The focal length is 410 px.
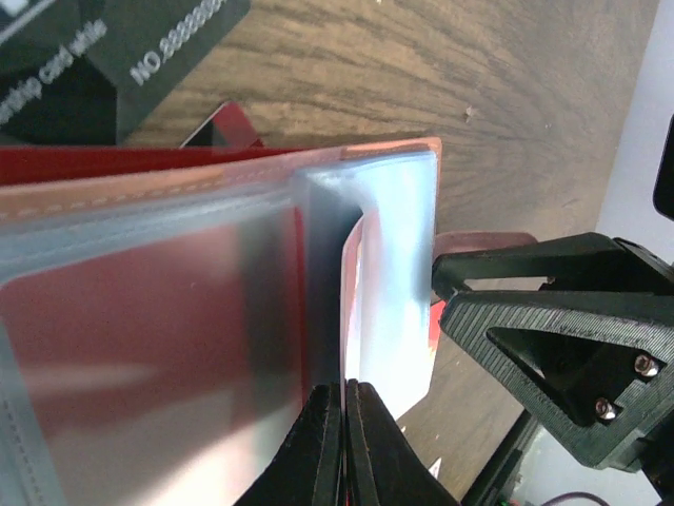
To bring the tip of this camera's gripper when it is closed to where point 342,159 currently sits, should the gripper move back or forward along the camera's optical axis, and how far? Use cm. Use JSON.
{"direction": "forward", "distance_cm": 1.7}

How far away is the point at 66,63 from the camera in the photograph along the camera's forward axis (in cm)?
6.2

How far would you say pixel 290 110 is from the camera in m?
0.098

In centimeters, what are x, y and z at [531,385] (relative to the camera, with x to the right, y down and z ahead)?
(6.7, 4.5, 14.5)

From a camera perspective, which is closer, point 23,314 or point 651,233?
point 23,314

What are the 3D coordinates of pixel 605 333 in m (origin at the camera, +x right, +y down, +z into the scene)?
(0.083, 0.024, 0.128)

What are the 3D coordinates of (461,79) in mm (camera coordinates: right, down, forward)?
(47, -68, 159)

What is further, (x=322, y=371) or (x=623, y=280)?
(x=623, y=280)

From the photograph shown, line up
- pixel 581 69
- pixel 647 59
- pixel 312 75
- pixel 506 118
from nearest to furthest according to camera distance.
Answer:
pixel 312 75, pixel 506 118, pixel 581 69, pixel 647 59

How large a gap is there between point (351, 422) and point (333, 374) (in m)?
0.046

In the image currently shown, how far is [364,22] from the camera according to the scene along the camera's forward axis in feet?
0.359

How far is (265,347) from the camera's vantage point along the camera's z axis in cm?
9.4

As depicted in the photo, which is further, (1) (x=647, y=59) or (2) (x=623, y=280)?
(1) (x=647, y=59)

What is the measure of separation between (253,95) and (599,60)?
34.8 cm

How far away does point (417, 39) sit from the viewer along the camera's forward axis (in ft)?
0.425

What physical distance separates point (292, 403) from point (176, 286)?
5.1 centimetres

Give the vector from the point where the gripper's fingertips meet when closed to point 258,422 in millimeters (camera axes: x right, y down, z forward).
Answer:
(-20, 5, 2)

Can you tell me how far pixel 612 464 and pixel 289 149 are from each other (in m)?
0.156

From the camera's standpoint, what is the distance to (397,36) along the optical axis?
0.121 m

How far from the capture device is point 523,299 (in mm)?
136

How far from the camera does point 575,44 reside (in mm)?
263

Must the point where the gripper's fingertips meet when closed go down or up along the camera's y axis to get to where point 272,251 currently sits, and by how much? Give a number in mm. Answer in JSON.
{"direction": "up", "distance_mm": 36}

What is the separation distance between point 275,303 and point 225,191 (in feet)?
0.094

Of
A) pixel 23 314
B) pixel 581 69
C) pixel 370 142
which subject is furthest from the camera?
pixel 581 69

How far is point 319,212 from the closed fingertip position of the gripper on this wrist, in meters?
0.046

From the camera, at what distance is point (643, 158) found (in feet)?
1.796
